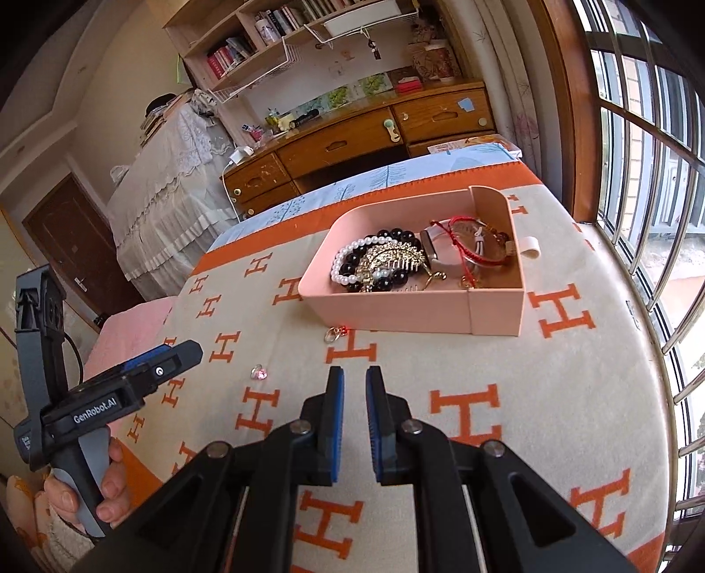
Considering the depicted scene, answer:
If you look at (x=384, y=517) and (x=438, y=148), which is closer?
(x=384, y=517)

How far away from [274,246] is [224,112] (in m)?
1.24

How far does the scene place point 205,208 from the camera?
3.750ft

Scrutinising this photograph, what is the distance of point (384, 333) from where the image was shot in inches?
8.71

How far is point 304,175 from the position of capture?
3.375 ft

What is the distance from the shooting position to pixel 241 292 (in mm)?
368

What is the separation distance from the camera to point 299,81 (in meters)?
1.08

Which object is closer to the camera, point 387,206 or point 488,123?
point 387,206

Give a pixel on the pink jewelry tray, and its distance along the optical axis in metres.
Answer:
(419, 316), 0.191 metres

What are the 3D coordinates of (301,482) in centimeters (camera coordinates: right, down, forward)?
(-1.6, 5.4, 6.7)

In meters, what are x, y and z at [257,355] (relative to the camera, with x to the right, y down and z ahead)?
(-0.102, 0.055, 0.268)

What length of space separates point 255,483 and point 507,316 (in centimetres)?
16.6

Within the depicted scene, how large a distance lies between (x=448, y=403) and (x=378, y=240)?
18.3 cm

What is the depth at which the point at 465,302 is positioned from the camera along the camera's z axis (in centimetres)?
16.1

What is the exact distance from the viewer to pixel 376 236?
0.28m

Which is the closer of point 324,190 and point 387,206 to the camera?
point 387,206

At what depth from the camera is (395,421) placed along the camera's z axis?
83 millimetres

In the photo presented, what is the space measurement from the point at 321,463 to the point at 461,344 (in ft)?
0.48
